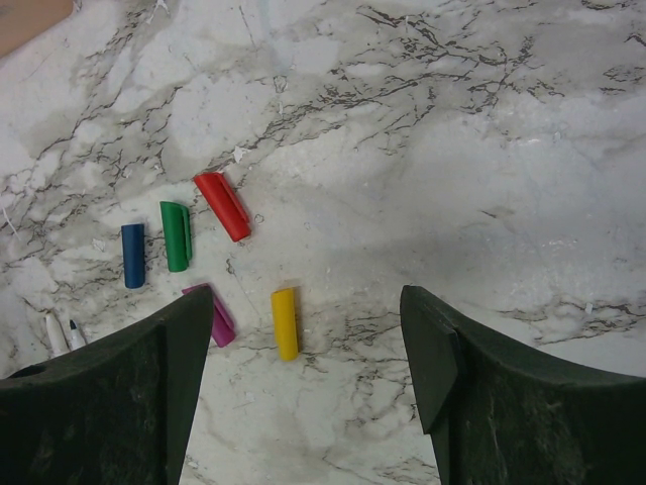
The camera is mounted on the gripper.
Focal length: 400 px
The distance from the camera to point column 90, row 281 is 27.0 centimetres.
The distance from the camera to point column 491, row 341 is 9.0 centimetres.
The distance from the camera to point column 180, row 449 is 11.2 centimetres.
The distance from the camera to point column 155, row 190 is 23.9 centimetres.
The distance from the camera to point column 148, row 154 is 23.5 centimetres.
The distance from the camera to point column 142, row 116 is 23.1 centimetres.
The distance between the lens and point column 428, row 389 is 11.2 centimetres.
